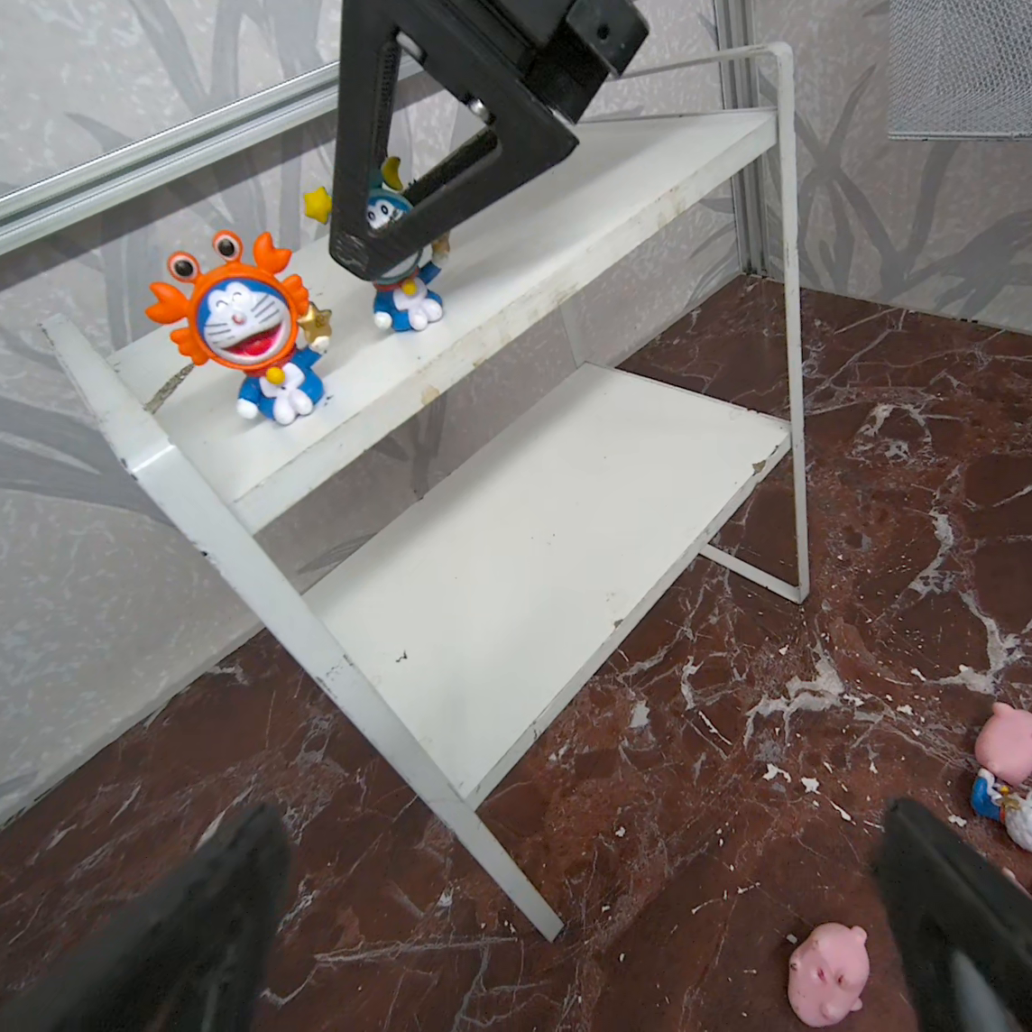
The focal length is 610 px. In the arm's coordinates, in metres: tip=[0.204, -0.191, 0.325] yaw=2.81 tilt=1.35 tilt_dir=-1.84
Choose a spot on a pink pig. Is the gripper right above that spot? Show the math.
Pink pig: pixel (830, 962)
Where the gripper would land: below the picture
Gap right in the picture ≈ 0.053 m
Gap up in the picture ≈ 0.051 m
Picture right, in the arm's axes = (cos(yaw), sin(yaw)) = (cos(2.81), sin(2.81)) = (-0.946, 0.326)
Picture up, in the arm's axes = (-sin(yaw), cos(yaw)) = (-0.326, -0.946)
Move = gap right · picture right + gap up · picture up = 0.053 · (-0.946, 0.326) + 0.051 · (-0.326, -0.946) = (-0.067, -0.031) m
Goal = tip + move = (0.204, -0.191) + (-0.067, -0.031) = (0.137, -0.222) m
Distance to move = √((-0.067)² + (-0.031)²) = 0.074 m
Lined up (within 0.02 m)? 0.074 ≥ 0.02, so no
